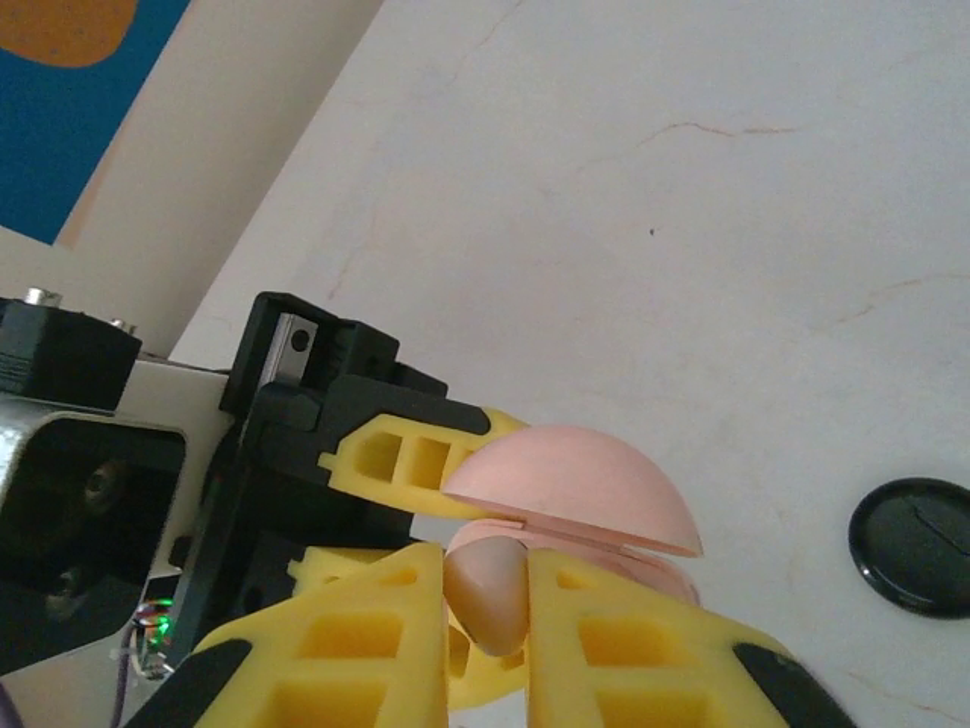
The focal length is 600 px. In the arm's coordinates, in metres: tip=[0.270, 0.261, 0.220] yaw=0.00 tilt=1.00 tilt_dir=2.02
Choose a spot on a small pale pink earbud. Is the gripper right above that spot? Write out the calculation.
Small pale pink earbud: at (485, 595)
Going straight down, the gripper lands at: (761, 598)
Gap right in the image ≈ 0.006 m, after correcting for the viewing angle (in raw pixels, the point is left of the landing spot)
Gap up in the image ≈ -0.003 m
Image right, in the arm's axes = (cos(yaw), sin(yaw)) = (cos(0.00), sin(0.00)) = (1.000, 0.000)
Image up, in the arm's axes = (-sin(yaw), cos(yaw)) = (0.000, 1.000)
Move = gap right · image right + gap up · image up = 0.006 · (1.000, 0.000) + (-0.003) · (0.000, 1.000) = (0.006, -0.003) m
Target = tip + move = (0.270, 0.261) + (0.006, -0.003) = (0.276, 0.258) m
Length of the move = √(0.006² + (-0.003)²) = 0.007 m
Lined up (within 0.02 m)? 0.007 < 0.02, so yes
